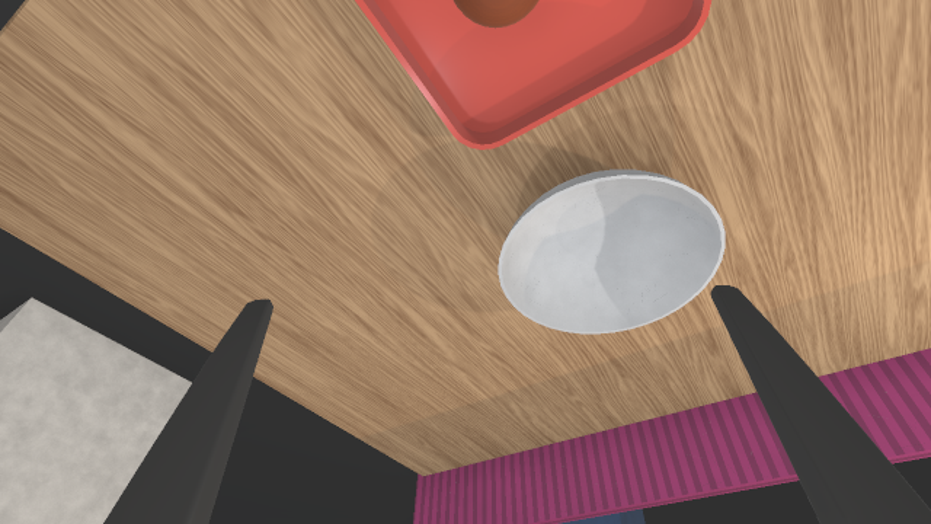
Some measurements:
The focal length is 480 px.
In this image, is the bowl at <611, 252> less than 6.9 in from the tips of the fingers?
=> no
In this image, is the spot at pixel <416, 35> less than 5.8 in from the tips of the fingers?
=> no
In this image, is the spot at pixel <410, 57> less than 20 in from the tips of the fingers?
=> yes
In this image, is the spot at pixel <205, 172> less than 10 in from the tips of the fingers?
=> no
